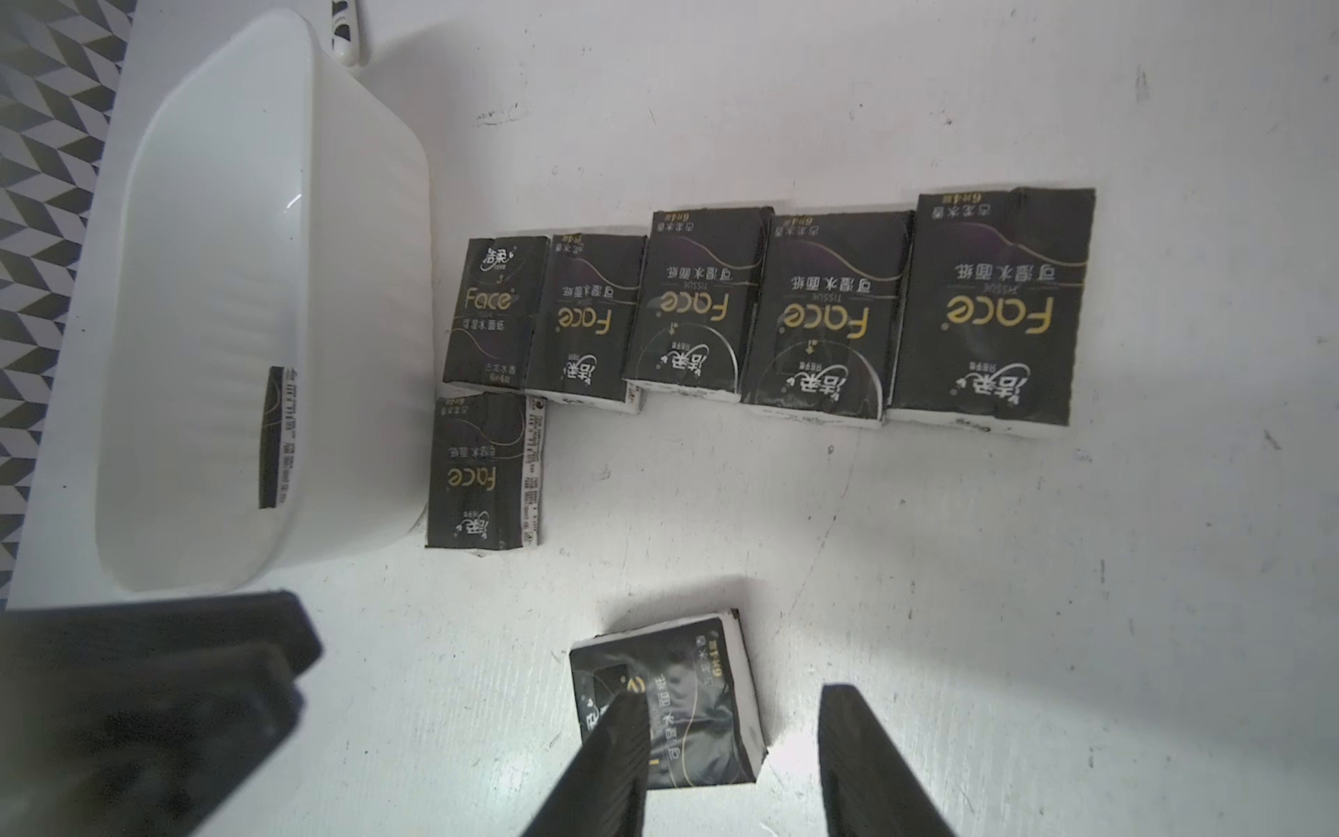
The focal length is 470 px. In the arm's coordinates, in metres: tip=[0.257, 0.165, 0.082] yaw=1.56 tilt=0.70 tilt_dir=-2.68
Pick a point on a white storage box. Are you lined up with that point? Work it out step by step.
White storage box: pixel (217, 291)
Going straight down, the gripper lands at: (782, 623)
Error right in the image ≈ -0.337 m
Error up in the image ≈ 0.155 m
Image right, in the arm's axes = (cos(yaw), sin(yaw)) = (cos(1.56), sin(1.56)) = (0.011, 1.000)
Image up, in the arm's axes = (-sin(yaw), cos(yaw)) = (-1.000, 0.011)
Move = error right × image right + error up × image up = -0.337 × (0.011, 1.000) + 0.155 × (-1.000, 0.011) = (-0.159, -0.335) m
New position = tip + move = (0.257, 0.165) + (-0.159, -0.335) = (0.098, -0.170) m
Length of the move = √((-0.159)² + (-0.335)²) = 0.371 m
Lined up (within 0.02 m)? 0.371 ≥ 0.02, so no
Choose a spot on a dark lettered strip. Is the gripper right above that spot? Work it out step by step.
Dark lettered strip: pixel (273, 437)
Going straight down, the gripper lands at: (782, 623)
Error right in the image ≈ -0.225 m
Error up in the image ≈ 0.065 m
Image right, in the arm's axes = (cos(yaw), sin(yaw)) = (cos(1.56), sin(1.56)) = (0.011, 1.000)
Image up, in the arm's axes = (-sin(yaw), cos(yaw)) = (-1.000, 0.011)
Move = error right × image right + error up × image up = -0.225 × (0.011, 1.000) + 0.065 × (-1.000, 0.011) = (-0.067, -0.224) m
New position = tip + move = (0.257, 0.165) + (-0.067, -0.224) = (0.190, -0.059) m
Length of the move = √((-0.067)² + (-0.224)²) = 0.234 m
Lined up (within 0.02 m)? 0.234 ≥ 0.02, so no
